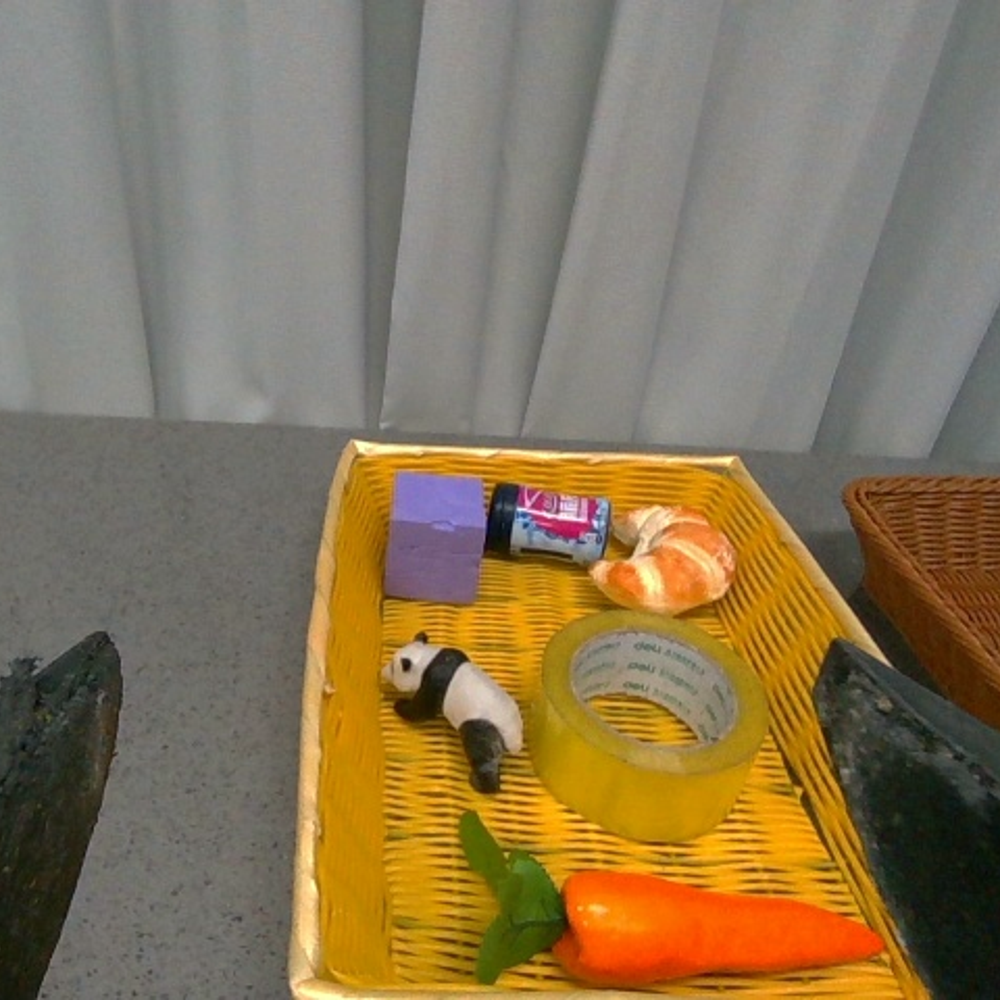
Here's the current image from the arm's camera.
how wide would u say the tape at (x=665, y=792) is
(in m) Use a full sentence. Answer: The span of the tape at (x=665, y=792) from edge to edge is 0.099 m.
